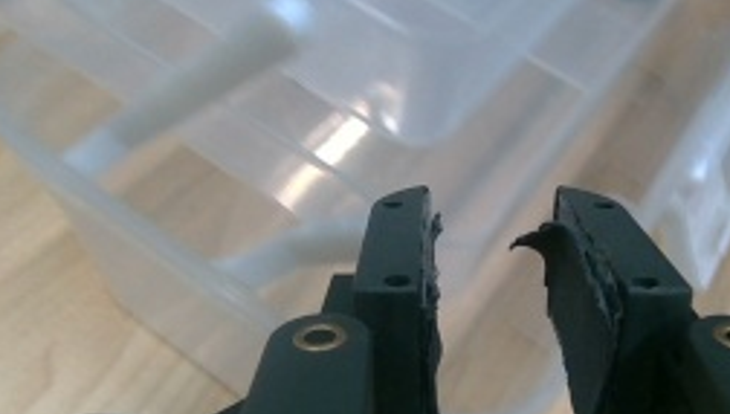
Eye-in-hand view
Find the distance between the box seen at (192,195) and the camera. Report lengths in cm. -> 30.4 cm.
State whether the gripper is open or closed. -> The gripper is open, with a gap between its two fingers.
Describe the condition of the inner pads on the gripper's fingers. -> The inner pads look torn and ragged, with a piece peeling away from the right finger.
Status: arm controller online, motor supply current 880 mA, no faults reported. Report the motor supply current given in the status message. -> The motor supply current is 880 mA.
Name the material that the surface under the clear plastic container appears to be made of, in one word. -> Wood
